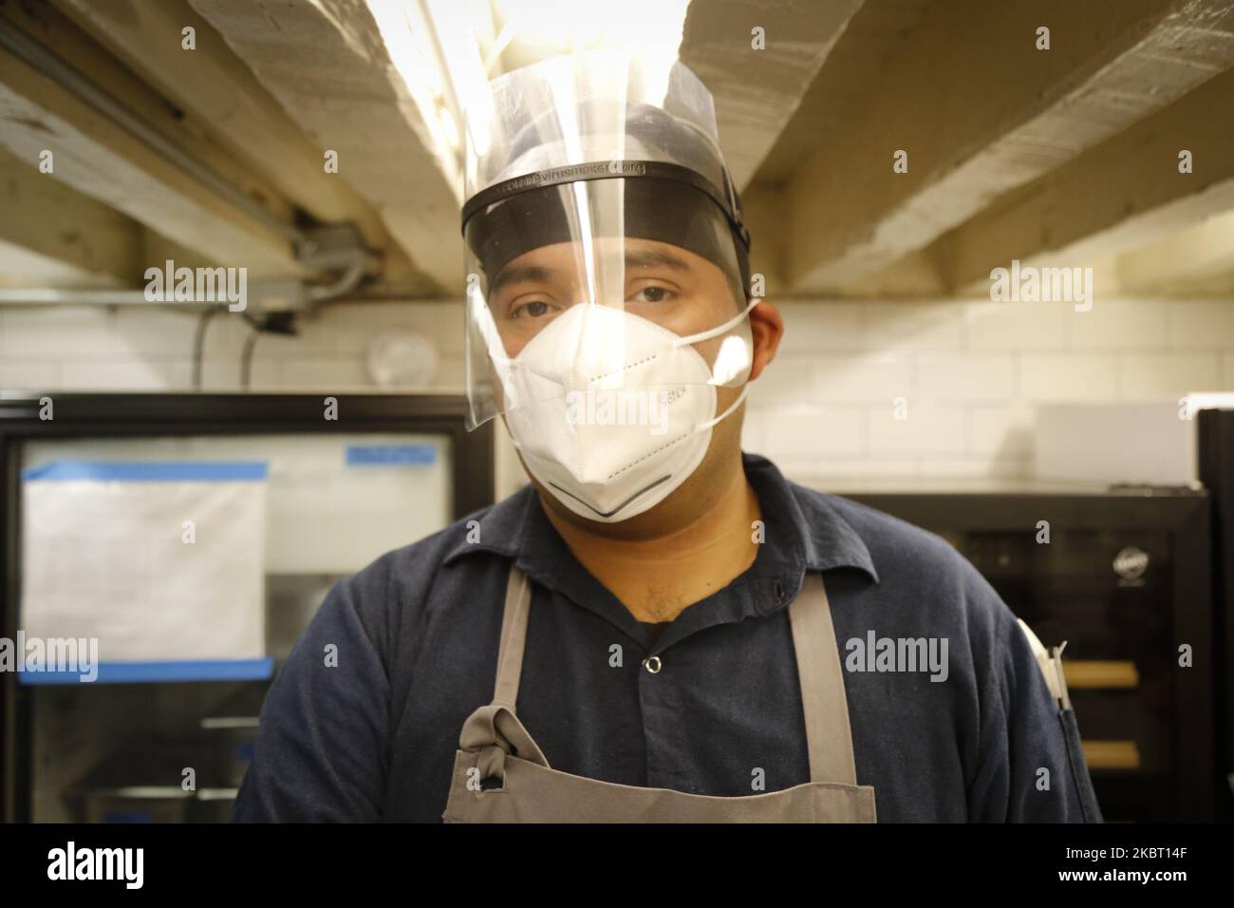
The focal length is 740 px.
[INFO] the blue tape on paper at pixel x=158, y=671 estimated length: 268 mm
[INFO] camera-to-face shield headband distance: 448 mm
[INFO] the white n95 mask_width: 146 mm
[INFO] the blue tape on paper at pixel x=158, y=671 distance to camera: 780 mm
